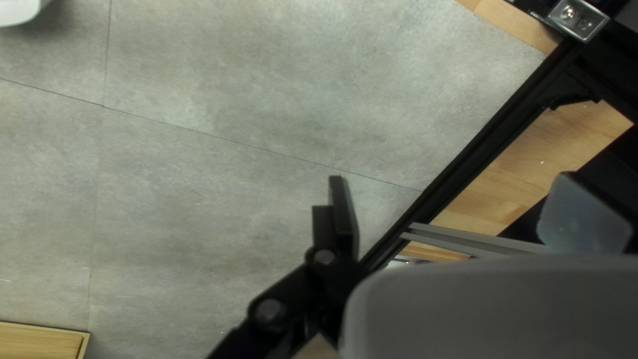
**Compared with the spot at (138,295), is the spot at (326,85) farther from the camera? Answer yes or no.**
No.

**Does the camera see the spot at (40,292) at a greater distance than the spot at (514,246)? Answer yes or no.**
Yes.

**Is the spot at (110,273) more remote from the camera than the spot at (347,145)? Answer yes or no.**
Yes.

